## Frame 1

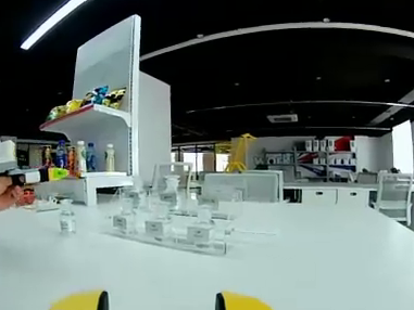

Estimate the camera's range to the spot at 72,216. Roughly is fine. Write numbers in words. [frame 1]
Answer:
Fifty-two centimetres
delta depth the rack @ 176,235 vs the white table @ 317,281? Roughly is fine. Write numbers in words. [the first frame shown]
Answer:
Eighteen centimetres
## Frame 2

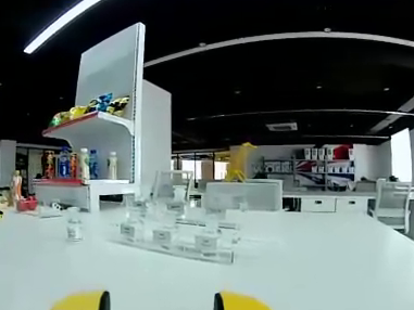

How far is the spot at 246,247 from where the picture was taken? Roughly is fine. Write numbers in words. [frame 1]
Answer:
Forty-seven centimetres
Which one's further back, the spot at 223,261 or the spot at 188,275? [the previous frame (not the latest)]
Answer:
The spot at 223,261
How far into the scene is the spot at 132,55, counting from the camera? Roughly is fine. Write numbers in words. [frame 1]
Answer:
One hundred forty centimetres
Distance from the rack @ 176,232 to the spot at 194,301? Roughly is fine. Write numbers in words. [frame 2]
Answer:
Twenty-four centimetres
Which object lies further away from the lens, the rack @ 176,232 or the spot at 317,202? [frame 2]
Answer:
The spot at 317,202
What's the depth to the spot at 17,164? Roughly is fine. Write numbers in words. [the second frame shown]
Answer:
Four hundred fifty-three centimetres
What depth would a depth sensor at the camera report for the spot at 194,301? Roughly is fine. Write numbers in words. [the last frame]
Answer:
Twenty-seven centimetres
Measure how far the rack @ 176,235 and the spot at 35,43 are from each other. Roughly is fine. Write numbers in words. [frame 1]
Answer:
Two hundred ninety-three centimetres
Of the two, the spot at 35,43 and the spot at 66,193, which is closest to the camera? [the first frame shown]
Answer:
The spot at 66,193
